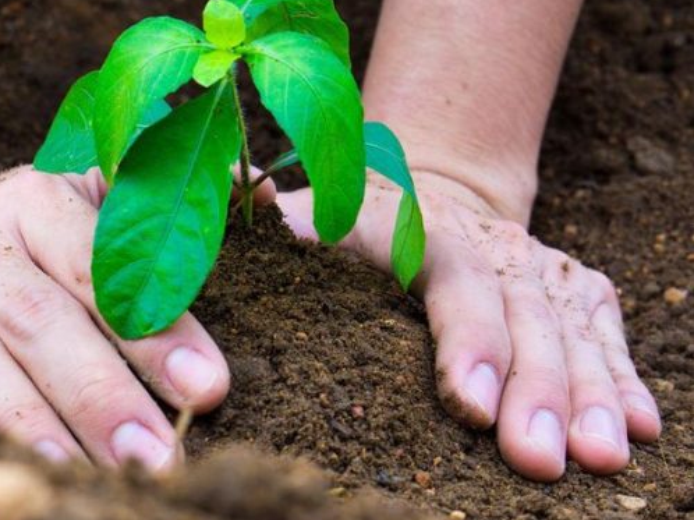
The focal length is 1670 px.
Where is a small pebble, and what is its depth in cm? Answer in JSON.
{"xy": [7, 494], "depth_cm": 35.2}
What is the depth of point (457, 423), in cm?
53.4
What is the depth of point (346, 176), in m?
0.486
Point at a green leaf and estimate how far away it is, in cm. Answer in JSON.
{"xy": [167, 215], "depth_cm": 49.1}
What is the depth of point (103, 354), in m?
0.511
